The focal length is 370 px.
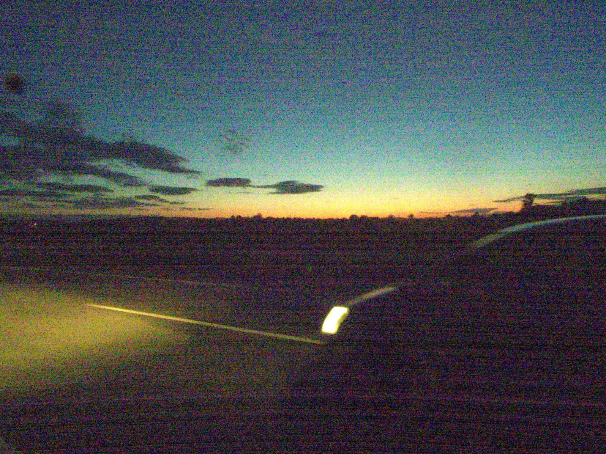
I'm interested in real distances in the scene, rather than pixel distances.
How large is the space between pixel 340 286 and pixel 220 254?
8.38 meters

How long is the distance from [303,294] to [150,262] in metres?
13.1

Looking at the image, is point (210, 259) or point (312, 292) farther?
point (210, 259)

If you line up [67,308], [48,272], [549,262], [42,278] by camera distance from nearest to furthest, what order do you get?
[549,262] < [67,308] < [42,278] < [48,272]

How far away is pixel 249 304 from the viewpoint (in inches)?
317

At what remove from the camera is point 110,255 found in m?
21.9

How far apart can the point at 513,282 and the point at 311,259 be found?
1230cm

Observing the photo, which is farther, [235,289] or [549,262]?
[235,289]

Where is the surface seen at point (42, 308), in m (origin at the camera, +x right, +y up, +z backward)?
(-5.40, -1.63, -7.60)

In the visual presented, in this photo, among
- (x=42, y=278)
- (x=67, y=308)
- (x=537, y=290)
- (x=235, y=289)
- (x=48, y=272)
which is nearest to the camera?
(x=537, y=290)

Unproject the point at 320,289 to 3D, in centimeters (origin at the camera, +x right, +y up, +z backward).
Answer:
(47, -166, -1025)

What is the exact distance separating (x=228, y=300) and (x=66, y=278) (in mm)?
7788

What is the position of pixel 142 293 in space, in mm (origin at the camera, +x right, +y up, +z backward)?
(-4208, -1674, -9654)

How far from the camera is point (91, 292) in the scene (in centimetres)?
965

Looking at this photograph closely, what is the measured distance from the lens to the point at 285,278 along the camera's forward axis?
12720 mm

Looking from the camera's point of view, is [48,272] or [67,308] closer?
[67,308]

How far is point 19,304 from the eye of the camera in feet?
26.4

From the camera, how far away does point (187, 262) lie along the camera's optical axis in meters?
18.3

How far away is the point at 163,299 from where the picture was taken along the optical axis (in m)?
8.68

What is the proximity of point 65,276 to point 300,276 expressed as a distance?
8753 mm

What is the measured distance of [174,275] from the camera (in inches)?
537

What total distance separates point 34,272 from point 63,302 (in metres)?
8.70

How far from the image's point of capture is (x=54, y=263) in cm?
1965
